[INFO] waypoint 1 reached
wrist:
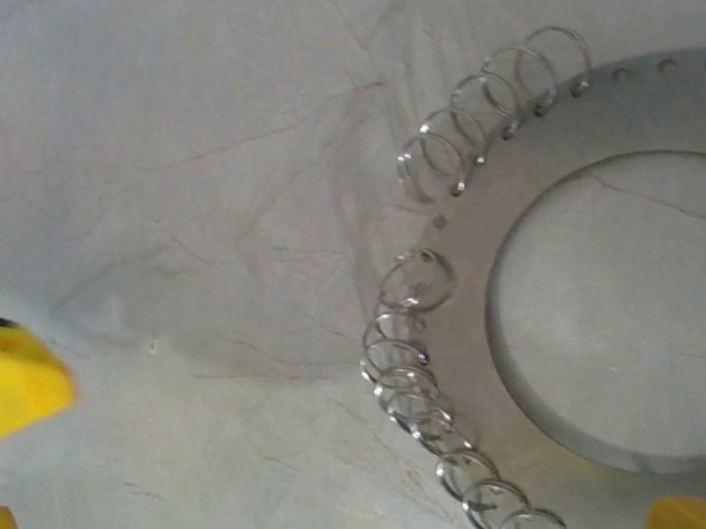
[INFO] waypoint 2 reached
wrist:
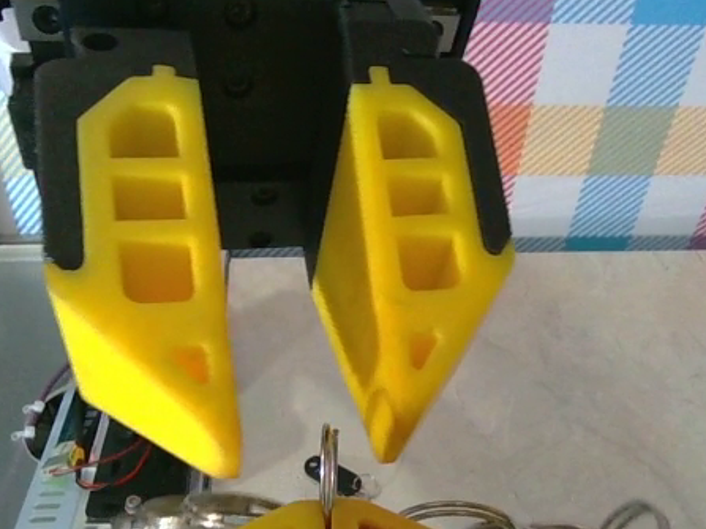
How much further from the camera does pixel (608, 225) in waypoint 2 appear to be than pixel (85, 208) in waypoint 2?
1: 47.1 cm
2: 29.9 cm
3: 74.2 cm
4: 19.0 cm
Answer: 3
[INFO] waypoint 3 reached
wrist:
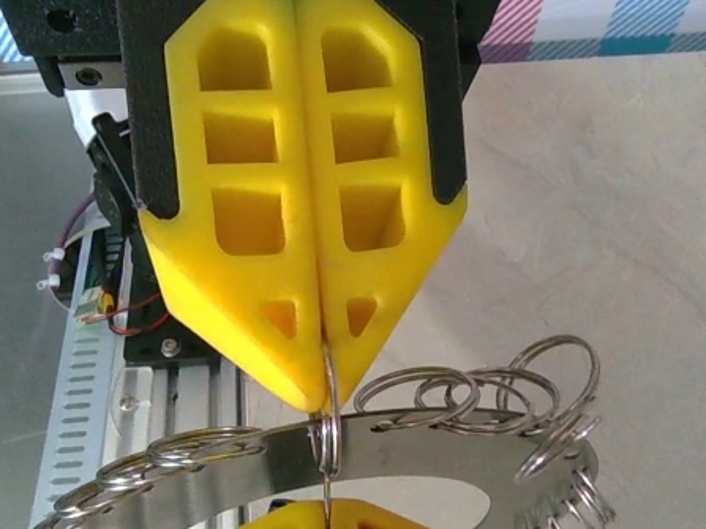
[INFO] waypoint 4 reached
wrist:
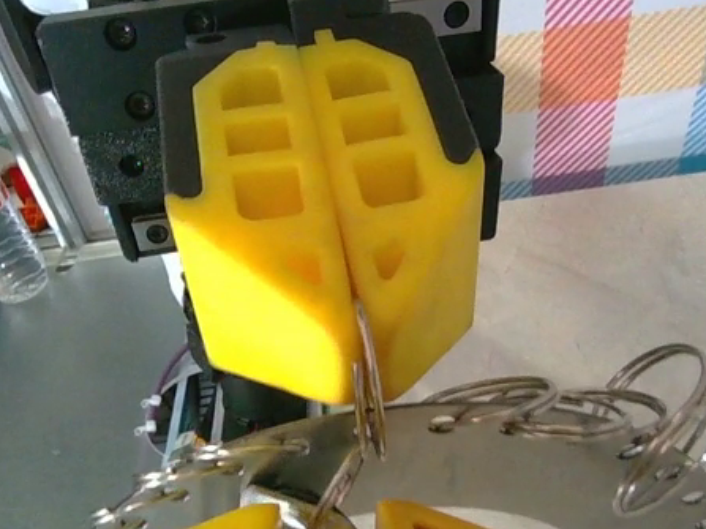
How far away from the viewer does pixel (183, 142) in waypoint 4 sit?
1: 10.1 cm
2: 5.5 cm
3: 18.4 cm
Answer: 1
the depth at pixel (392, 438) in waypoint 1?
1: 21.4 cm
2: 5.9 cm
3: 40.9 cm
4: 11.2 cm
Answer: 1
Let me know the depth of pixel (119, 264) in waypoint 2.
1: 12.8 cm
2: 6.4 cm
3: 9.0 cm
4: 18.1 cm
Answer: 3
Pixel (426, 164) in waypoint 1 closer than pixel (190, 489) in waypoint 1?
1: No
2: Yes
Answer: 2
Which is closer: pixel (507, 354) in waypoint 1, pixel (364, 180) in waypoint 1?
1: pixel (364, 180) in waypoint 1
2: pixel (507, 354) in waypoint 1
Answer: 2
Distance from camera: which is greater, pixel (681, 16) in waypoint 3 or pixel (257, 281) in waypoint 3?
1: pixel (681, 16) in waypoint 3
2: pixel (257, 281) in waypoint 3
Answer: 1
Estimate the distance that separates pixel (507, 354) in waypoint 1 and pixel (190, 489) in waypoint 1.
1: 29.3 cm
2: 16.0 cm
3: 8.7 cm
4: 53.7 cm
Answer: 2
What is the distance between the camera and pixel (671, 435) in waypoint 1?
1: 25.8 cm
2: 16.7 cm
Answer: 2
